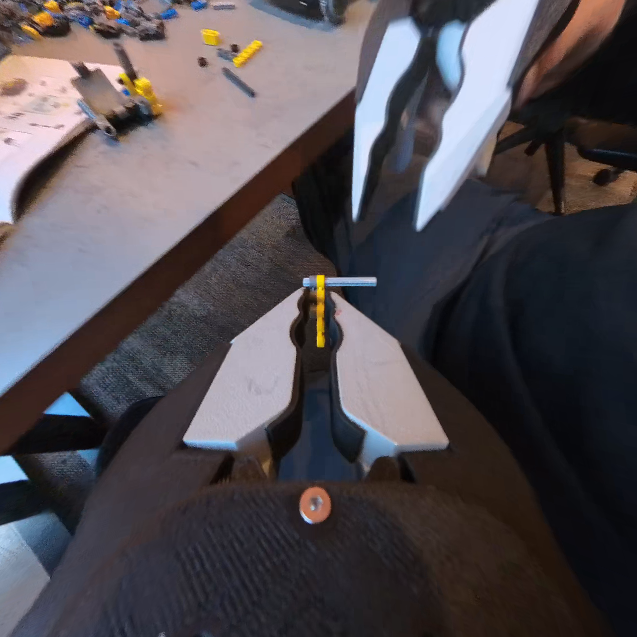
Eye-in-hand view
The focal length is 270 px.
From the lens, point (330, 196) is about 0.32 metres away.
When point (248, 54) and point (254, 124) are compared by camera distance, the farther is point (248, 54).
Point (159, 302) and point (248, 54) are 0.24 metres apart.
Of point (231, 212) and point (250, 396), the camera is farther from point (231, 212).
The distance from the camera to point (491, 328) is 0.16 metres.
Relative to the camera, point (159, 302) sits at a depth of 0.18 metres.
Point (250, 396) and point (491, 328) are 0.15 metres apart.
